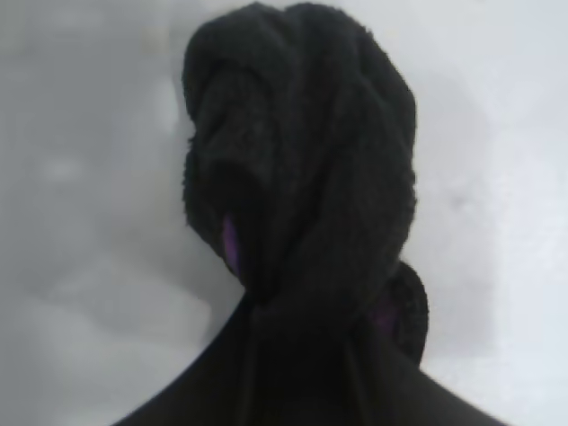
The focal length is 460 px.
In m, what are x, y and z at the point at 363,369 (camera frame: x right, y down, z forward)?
(0.014, 0.027, 0.080)

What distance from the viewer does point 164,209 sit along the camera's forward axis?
0.136 meters

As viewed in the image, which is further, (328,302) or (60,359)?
(60,359)

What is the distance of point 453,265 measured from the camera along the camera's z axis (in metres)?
0.137

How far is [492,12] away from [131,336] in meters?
0.139

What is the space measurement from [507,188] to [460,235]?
0.019 m

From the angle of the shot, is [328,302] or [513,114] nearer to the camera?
[328,302]

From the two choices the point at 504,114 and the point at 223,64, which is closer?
the point at 223,64

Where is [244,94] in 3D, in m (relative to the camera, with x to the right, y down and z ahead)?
(-0.007, -0.023, 0.088)

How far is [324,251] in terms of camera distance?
8.7 cm

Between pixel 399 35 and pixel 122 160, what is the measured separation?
0.085 m

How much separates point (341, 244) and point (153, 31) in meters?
0.083

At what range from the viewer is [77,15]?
0.421 feet

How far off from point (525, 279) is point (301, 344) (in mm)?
82

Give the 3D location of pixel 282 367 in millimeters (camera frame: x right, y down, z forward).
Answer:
(0, 30, 91)

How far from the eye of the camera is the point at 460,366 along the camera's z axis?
5.57 inches

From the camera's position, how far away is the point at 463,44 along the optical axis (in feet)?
0.408

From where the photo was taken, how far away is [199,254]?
137mm

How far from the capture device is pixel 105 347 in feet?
0.477

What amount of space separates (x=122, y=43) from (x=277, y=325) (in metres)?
0.090

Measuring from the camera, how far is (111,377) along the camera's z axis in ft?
0.483
